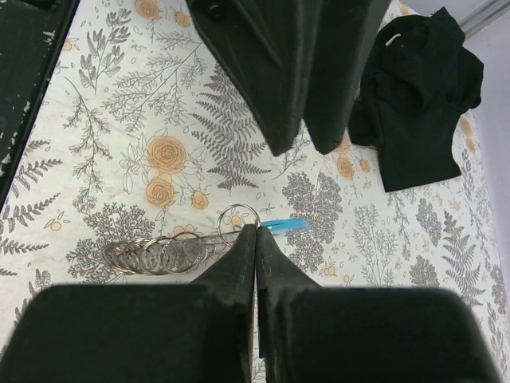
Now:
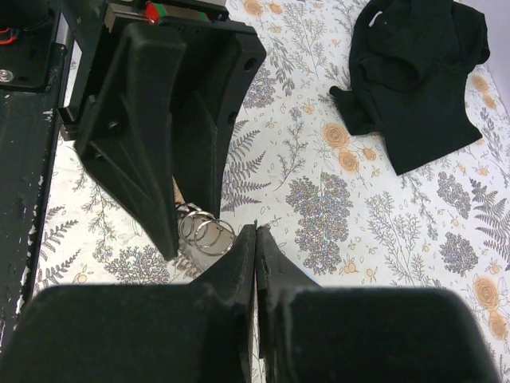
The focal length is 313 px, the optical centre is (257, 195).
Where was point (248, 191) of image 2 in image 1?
[247, 174]
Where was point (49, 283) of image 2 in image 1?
[16, 225]
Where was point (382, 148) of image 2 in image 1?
[376, 163]
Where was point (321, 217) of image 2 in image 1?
[312, 215]
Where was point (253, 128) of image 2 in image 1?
hidden
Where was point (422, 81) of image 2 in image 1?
[424, 110]
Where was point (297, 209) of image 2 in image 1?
[291, 202]
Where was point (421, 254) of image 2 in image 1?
[393, 271]
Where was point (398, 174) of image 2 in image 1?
[386, 191]
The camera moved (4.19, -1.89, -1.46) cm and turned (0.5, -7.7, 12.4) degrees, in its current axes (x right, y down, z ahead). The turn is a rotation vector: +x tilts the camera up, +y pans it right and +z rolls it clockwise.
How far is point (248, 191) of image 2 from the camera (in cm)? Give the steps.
Match in image 1: (247, 174)
Lens distortion: small
Corrected for the turn = (247, 174) rotated by (-0.5, 7.7, -12.4) degrees = (285, 175)
Disparity in x = 285 − 248 = 37 px
Pixels from centre = 285 − 257 = 28 px
Depth = (focal length × move right − pixels from centre × move ahead) ÷ disparity = (313 × 4.19 − 28 × (-1.46)) ÷ 37 = (1311.47 − (-40.88)) ÷ 37 = 1352.35 ÷ 37 = 36.5 cm
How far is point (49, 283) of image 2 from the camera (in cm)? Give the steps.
Match in image 1: (16, 225)
Lens distortion: small
Corrected for the turn = (16, 225) rotated by (-0.5, 7.7, -12.4) degrees = (87, 268)
Disparity in x = 87 − 49 = 38 px
Pixels from centre = 87 − 257 = -170 px
Depth = (focal length × move right − pixels from centre × move ahead) ÷ disparity = (313 × 4.19 − (-170) × (-1.46)) ÷ 38 = (1311.47 − 248.2) ÷ 38 = 1063.27 ÷ 38 = 28.0 cm
